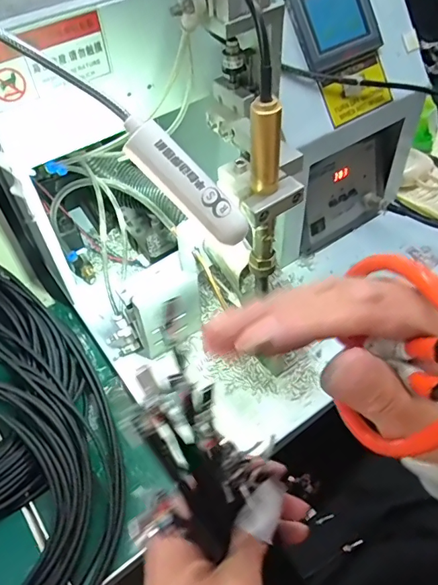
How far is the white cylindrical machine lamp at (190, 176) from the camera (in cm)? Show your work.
Endpoints: (124, 123), (242, 240)
Real size ≈ 9.0 cm
Apparent size = sqrt((242 - 124)^2 + (240 - 123)^2) = 166 px
Focal length ≈ 470 px
Depth = focal length * real size / apparent size = 470 * 9.0 / 166 = 25.5 cm
